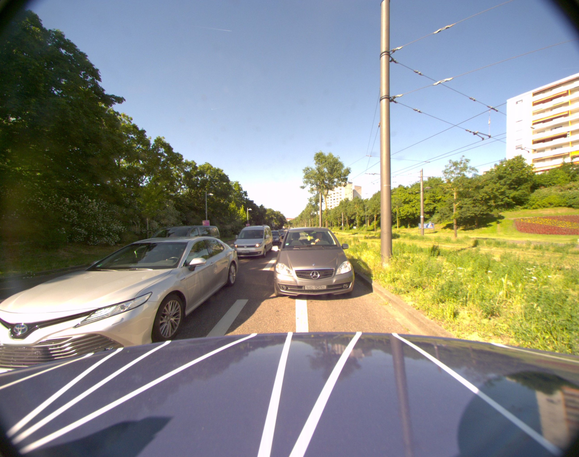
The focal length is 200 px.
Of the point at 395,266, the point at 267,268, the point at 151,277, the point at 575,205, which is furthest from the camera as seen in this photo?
the point at 575,205

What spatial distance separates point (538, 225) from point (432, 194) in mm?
19235

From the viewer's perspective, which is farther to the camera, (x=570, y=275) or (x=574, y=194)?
(x=574, y=194)

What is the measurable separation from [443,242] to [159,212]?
82.1 feet

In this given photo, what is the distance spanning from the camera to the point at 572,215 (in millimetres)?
29625

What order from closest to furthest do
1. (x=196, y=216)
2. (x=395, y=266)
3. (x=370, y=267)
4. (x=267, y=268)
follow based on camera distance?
(x=395, y=266) < (x=370, y=267) < (x=267, y=268) < (x=196, y=216)

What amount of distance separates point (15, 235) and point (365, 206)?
50.3m

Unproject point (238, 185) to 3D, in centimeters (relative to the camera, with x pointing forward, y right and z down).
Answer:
(5622, -1453, -1264)

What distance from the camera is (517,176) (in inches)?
1329

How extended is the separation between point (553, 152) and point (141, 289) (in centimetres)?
9411

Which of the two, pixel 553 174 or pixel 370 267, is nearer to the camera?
pixel 370 267

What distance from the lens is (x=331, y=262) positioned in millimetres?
4430

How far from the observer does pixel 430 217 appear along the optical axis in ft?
155

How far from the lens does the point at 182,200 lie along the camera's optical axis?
27.5m

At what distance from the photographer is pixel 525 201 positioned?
3465cm

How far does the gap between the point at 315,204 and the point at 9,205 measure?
90.1 ft

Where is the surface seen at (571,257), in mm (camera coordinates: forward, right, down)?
(10037, 13852, 1329)

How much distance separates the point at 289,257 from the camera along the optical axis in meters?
4.70

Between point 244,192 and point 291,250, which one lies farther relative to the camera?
point 244,192

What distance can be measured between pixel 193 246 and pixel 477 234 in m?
41.8

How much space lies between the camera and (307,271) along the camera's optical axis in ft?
13.7

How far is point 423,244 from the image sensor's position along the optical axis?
16865 millimetres

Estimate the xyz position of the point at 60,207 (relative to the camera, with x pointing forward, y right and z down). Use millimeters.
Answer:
(13307, -15069, -1500)
